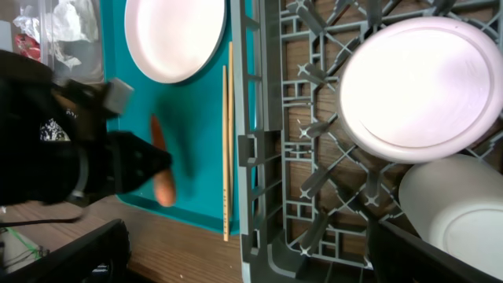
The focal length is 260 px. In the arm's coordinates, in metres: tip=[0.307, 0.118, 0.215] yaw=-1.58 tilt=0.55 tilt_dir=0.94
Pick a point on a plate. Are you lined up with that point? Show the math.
Plate: at (174, 27)
Where the gripper would land: (335, 151)
Offset right in the image ≈ -0.237 m
Offset up in the image ≈ 0.166 m
Image right, in the arm's axes = (cos(yaw), sin(yaw)) = (cos(-1.58), sin(-1.58)) = (-0.009, -1.000)
Image up, in the arm's axes = (-sin(yaw), cos(yaw)) = (1.000, -0.009)
Move = offset right × image right + offset up × image up = -0.237 × (-0.009, -1.000) + 0.166 × (1.000, -0.009) = (0.168, 0.236) m
New position = tip + move = (0.307, 0.118) + (0.168, 0.236) = (0.475, 0.354) m
Length of the move = √(0.168² + 0.236²) = 0.290 m
Lined up (within 0.02 m)? 0.290 ≥ 0.02, so no
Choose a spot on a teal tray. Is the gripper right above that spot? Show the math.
Teal tray: at (184, 102)
Where the gripper would land: (335, 151)
Offset right in the image ≈ -0.223 m
Offset up in the image ≈ 0.056 m
Image right, in the arm's axes = (cos(yaw), sin(yaw)) = (cos(-1.58), sin(-1.58)) = (-0.009, -1.000)
Image up, in the arm's axes = (-sin(yaw), cos(yaw)) = (1.000, -0.009)
Move = offset right × image right + offset up × image up = -0.223 × (-0.009, -1.000) + 0.056 × (1.000, -0.009) = (0.058, 0.222) m
New position = tip + move = (0.307, 0.118) + (0.058, 0.222) = (0.365, 0.340) m
Length of the move = √(0.058² + 0.222²) = 0.229 m
Lined up (within 0.02 m)? 0.229 ≥ 0.02, so no
